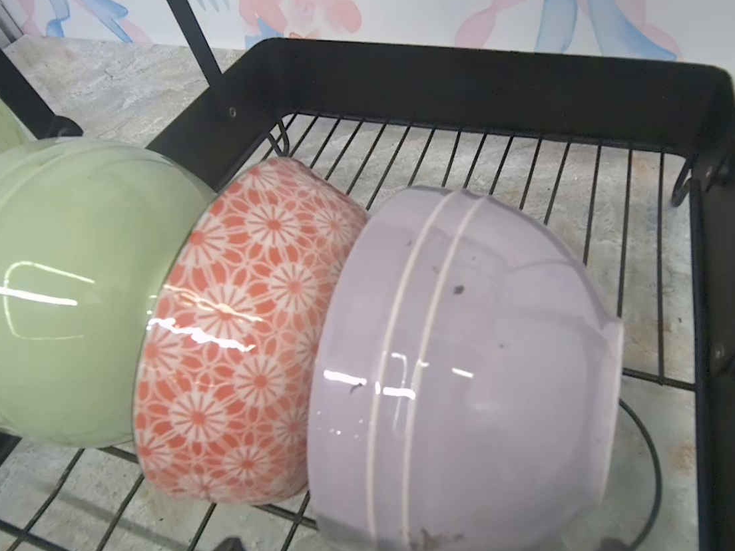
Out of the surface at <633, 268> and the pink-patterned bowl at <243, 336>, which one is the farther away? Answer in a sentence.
My answer is the surface at <633, 268>.
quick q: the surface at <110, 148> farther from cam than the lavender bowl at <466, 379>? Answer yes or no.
Yes.
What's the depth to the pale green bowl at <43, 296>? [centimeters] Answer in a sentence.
Its depth is about 14.4 cm.
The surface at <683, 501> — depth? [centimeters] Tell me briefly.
Somewhere near 16.0 cm.
